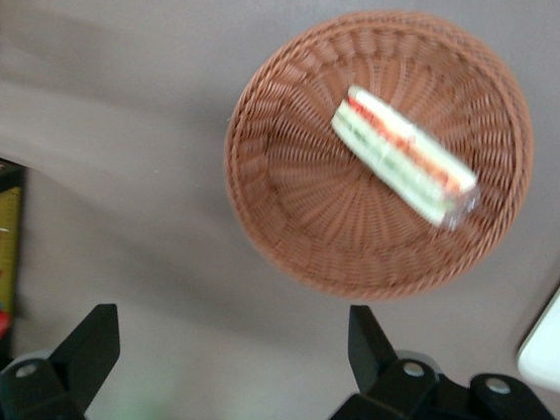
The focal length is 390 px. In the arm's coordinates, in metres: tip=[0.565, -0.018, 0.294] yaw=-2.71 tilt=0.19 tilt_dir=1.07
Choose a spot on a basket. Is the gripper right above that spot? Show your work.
Basket: pixel (314, 209)
Spot straight below the gripper: (292, 162)
Error right in the picture ≈ 0.026 m
Error up in the picture ≈ -0.056 m
Picture right, in the arm's axes = (cos(yaw), sin(yaw)) = (cos(-2.71), sin(-2.71)) = (-0.908, -0.418)
Picture up, in the arm's axes = (-sin(yaw), cos(yaw)) = (0.418, -0.908)
Move = error right * picture right + error up * picture up = 0.026 * (-0.908, -0.418) + (-0.056) * (0.418, -0.908) = (-0.047, 0.040) m
Goal = tip + move = (0.565, -0.018) + (-0.047, 0.040) = (0.518, 0.022) m
Length of the move = sqrt((-0.047)^2 + 0.040^2) = 0.062 m
Lined up (within 0.02 m)? 0.062 >= 0.02, so no
